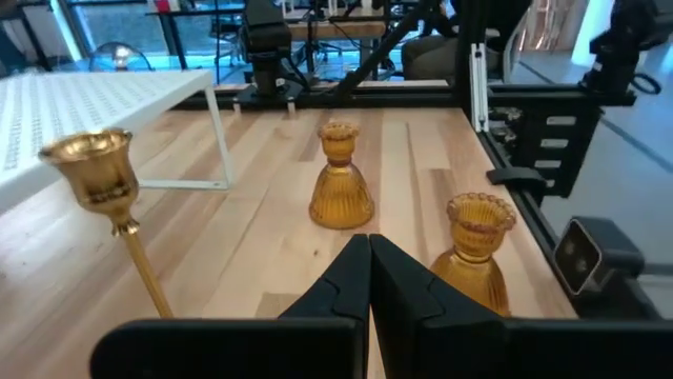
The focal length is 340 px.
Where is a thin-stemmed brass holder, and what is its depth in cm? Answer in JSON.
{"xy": [87, 156], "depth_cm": 14.4}
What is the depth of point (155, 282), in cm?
19.5
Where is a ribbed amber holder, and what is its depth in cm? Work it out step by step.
Position in the image: (342, 204)
Edge pixels: (341, 122), (341, 228)
Apparent size = 228 - 122 = 106 px
Real size ≈ 11.2 cm
Depth = focal length × real size / apparent size = 340 × 11.2 / 106 = 35.9 cm
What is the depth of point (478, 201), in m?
0.221
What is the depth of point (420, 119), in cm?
64.0
